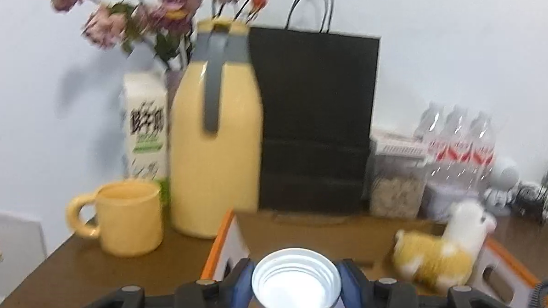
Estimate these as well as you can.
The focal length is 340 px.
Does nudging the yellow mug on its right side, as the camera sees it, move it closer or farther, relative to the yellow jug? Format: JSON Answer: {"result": "farther"}
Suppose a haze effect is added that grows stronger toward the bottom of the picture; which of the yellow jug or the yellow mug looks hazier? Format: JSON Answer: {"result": "the yellow mug"}
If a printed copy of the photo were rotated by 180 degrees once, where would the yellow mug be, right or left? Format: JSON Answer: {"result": "right"}
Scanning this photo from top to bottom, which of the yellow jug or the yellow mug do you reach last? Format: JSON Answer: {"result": "the yellow mug"}
